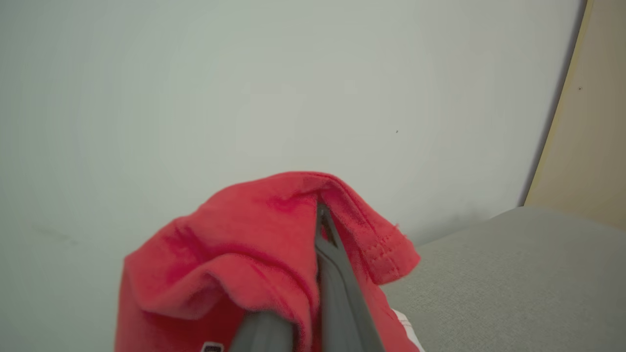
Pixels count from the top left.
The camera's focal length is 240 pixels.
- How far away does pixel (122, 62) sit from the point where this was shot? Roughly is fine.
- 25 cm
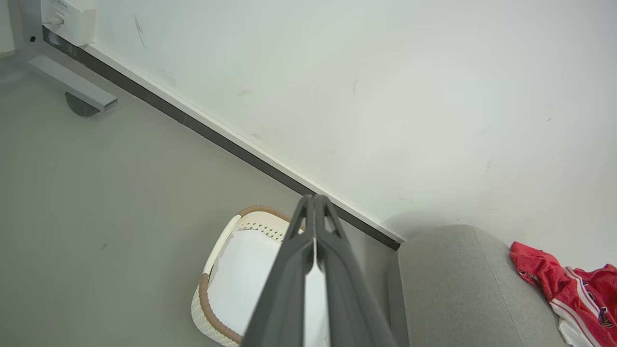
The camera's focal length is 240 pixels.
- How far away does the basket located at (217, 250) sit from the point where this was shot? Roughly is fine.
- 35 cm
